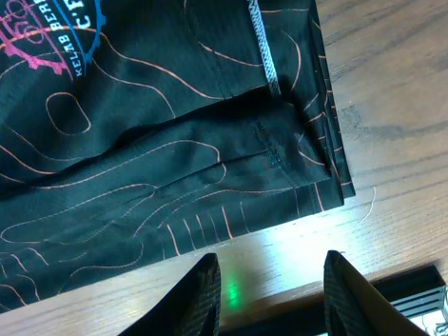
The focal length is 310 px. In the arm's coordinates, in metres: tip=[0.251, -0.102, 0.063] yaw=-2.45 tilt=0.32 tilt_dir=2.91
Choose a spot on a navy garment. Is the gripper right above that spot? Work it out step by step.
Navy garment: pixel (143, 156)
Going straight down, the gripper lands at: (245, 159)
Offset right in the image ≈ -0.044 m
Offset up in the image ≈ 0.004 m
Image right, in the arm's axes = (cos(yaw), sin(yaw)) = (cos(-2.45), sin(-2.45)) = (-0.770, -0.638)
Image up, in the arm's axes = (-sin(yaw), cos(yaw)) = (0.638, -0.770)
Move = offset right × image right + offset up × image up = -0.044 × (-0.770, -0.638) + 0.004 × (0.638, -0.770) = (0.036, 0.025) m
Goal = tip + move = (0.251, -0.102) + (0.036, 0.025) = (0.287, -0.077) m
Length of the move = √(0.036² + 0.025²) = 0.044 m
Lined up (within 0.02 m)? 0.044 ≥ 0.02, so no
